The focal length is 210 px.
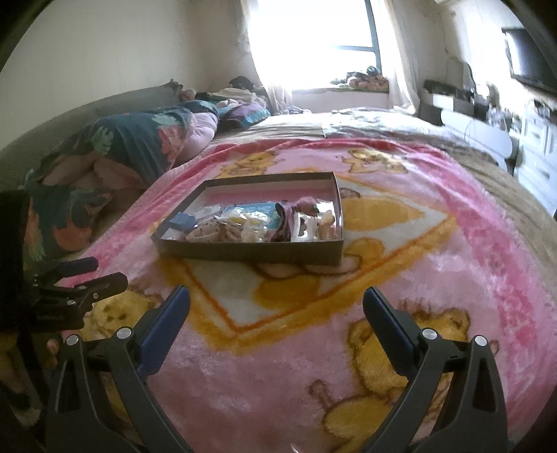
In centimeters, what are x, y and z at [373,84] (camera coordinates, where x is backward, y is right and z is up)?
(-208.7, 125.5, 186.7)

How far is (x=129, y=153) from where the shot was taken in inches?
20.19

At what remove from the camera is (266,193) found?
0.455 m

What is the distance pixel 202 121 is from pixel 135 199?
23.27 inches

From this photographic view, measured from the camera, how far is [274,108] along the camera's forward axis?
7.947 ft

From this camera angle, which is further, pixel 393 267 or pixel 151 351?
pixel 393 267

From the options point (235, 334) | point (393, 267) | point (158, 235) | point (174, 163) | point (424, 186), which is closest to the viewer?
point (235, 334)

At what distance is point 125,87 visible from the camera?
1.250 meters

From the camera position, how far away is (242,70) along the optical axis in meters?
2.269

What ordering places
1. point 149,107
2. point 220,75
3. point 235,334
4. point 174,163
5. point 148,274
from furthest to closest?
point 220,75 → point 149,107 → point 174,163 → point 148,274 → point 235,334

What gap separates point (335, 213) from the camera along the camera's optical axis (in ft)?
1.165

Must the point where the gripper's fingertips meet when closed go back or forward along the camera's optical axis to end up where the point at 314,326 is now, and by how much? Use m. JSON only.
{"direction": "forward", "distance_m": 0.071}

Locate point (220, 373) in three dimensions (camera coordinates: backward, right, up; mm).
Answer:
(-165, -53, -137)

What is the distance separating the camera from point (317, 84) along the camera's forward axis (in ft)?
7.846

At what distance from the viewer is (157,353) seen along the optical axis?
0.228ft

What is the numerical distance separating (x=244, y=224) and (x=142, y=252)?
0.222m

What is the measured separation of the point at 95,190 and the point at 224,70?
272.7 cm

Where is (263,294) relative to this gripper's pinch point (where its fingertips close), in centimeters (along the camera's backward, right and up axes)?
(-11.6, -1.7, -4.2)

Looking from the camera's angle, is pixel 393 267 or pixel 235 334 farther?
pixel 393 267

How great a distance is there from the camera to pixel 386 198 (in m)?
0.379

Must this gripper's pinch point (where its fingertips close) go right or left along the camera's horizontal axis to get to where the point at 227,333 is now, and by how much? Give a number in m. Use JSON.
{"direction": "left", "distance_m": 0.052}

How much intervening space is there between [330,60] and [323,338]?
3.271 m

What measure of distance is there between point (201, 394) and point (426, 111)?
2.972m

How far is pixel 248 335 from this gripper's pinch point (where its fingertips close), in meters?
0.105

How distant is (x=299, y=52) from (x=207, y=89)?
1401 millimetres

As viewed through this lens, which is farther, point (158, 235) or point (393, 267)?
point (158, 235)

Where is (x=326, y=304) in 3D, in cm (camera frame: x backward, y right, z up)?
(-22.1, 5.5, -8.3)
